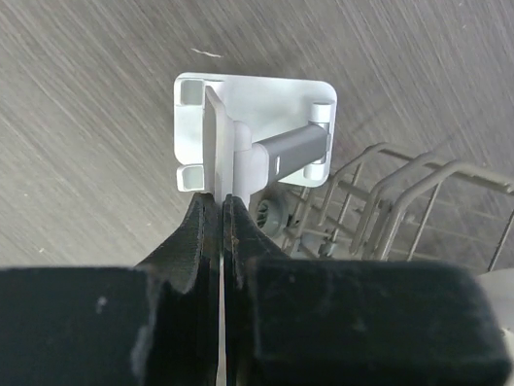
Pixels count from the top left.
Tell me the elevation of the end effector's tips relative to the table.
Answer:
The drop is 165 millimeters.
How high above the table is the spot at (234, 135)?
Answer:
It's 159 millimeters up.
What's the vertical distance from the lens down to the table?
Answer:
It's 302 millimeters up.
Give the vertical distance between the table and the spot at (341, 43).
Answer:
Its height is 0 millimeters.
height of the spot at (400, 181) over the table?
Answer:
It's 136 millimeters up.
